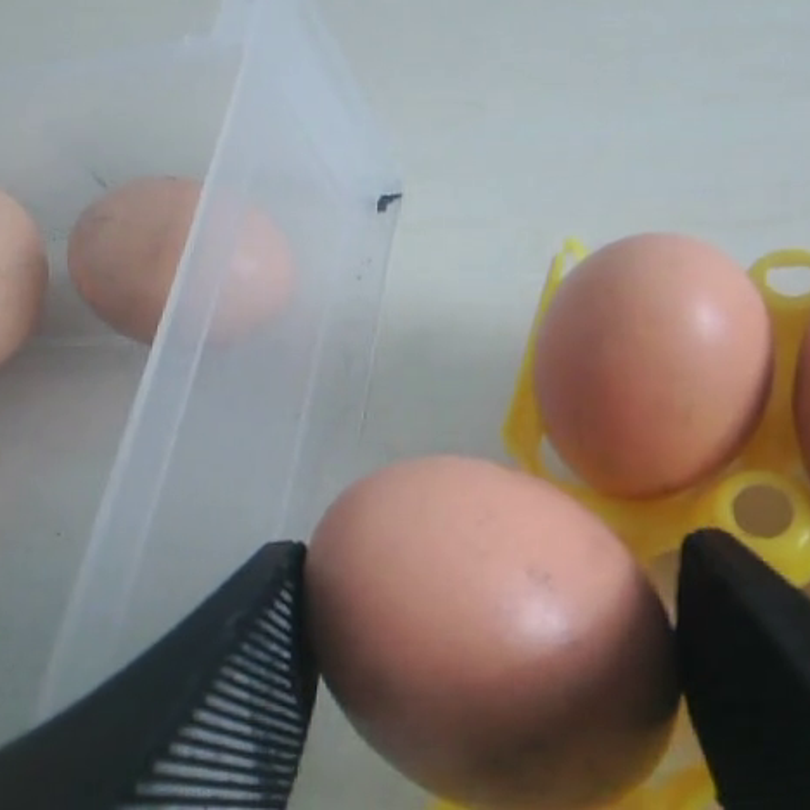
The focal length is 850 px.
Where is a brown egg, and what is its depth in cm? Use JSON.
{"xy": [487, 644], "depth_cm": 9.6}
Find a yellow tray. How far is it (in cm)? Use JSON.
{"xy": [767, 507], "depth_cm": 13.9}
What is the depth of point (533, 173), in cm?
24.3
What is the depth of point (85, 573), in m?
0.134
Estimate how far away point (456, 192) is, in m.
0.246
